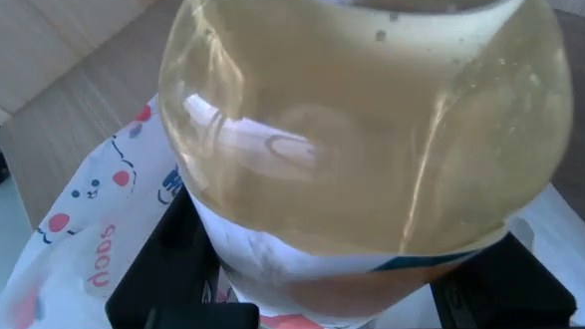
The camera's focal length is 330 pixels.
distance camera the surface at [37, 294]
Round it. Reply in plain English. The camera sees the surface at [37, 294] at a depth of 18 centimetres.
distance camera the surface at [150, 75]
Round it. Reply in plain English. The camera sees the surface at [150, 75] at a depth of 39 centimetres.
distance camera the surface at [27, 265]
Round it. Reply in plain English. The camera sees the surface at [27, 265] at a depth of 17 centimetres.
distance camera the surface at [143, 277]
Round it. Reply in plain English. The camera sees the surface at [143, 277] at a depth of 7 centimetres.
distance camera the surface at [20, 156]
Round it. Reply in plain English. The camera sees the surface at [20, 156] at a depth of 38 centimetres.
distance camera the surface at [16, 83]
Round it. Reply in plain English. The camera sees the surface at [16, 83] at a depth of 41 centimetres.
